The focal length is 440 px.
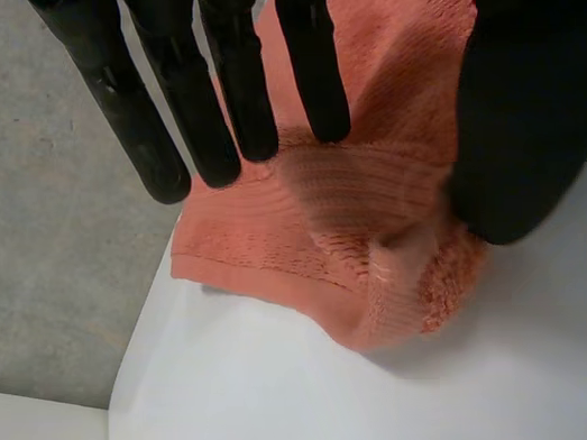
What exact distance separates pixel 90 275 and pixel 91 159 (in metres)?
0.140

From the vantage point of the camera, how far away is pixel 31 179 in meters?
0.498

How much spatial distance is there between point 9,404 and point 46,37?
0.409m

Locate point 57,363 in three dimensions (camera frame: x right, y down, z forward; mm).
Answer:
(-288, 175, 537)

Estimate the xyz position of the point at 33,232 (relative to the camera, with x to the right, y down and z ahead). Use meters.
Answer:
(-0.300, 0.015, 0.507)

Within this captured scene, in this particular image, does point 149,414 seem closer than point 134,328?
Yes

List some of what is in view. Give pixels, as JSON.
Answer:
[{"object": "towel", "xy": [386, 227]}]

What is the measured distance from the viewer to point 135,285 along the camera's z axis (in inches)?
22.01

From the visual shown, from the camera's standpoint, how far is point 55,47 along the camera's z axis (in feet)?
1.604

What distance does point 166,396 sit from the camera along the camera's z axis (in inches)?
13.76

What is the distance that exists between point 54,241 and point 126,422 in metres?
0.225

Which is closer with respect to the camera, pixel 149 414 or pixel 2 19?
pixel 149 414

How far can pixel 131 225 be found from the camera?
54.8 cm

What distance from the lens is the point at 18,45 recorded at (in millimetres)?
476

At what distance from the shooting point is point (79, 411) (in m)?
0.524

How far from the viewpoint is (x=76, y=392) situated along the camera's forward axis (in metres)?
0.549

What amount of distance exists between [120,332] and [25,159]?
23.6 centimetres

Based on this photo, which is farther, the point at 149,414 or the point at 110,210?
the point at 110,210
